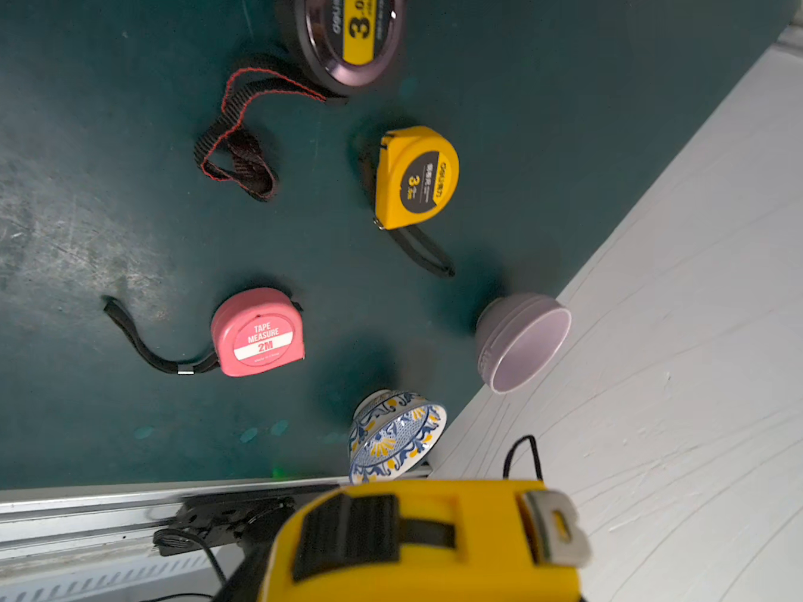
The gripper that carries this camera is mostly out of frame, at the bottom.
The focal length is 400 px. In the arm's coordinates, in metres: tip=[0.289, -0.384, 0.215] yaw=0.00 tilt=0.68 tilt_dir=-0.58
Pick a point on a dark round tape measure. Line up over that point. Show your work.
Dark round tape measure: at (345, 36)
Going straight down, the gripper lands at: (183, 199)
Gap right in the image ≈ 0.082 m
Gap up in the image ≈ 0.063 m
Image right, in the arm's axes = (cos(yaw), sin(yaw)) = (cos(0.00), sin(0.00)) = (1.000, 0.000)
Image up, in the arm's axes = (-sin(yaw), cos(yaw)) = (0.000, 1.000)
Move = gap right × image right + gap up × image up = 0.082 × (1.000, 0.000) + 0.063 × (0.000, 1.000) = (0.082, 0.063) m
Target = tip + move = (0.289, -0.384) + (0.082, 0.063) = (0.371, -0.321) m
Distance to move = √(0.082² + 0.063²) = 0.103 m
Already lined up (within 0.02 m)? 0.103 ≥ 0.02, so no
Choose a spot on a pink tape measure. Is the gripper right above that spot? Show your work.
Pink tape measure: at (258, 323)
Going straight down, the gripper lands at: (183, 199)
Gap right in the image ≈ 0.013 m
Gap up in the image ≈ -0.078 m
Image right, in the arm's axes = (cos(yaw), sin(yaw)) = (cos(0.00), sin(0.00)) = (1.000, 0.000)
Image up, in the arm's axes = (-sin(yaw), cos(yaw)) = (0.000, 1.000)
Move = gap right × image right + gap up × image up = 0.013 × (1.000, 0.000) + (-0.078) × (0.000, 1.000) = (0.013, -0.078) m
Target = tip + move = (0.289, -0.384) + (0.013, -0.078) = (0.302, -0.462) m
Distance to move = √(0.013² + (-0.078)²) = 0.079 m
Lined up (within 0.02 m)? 0.079 ≥ 0.02, so no
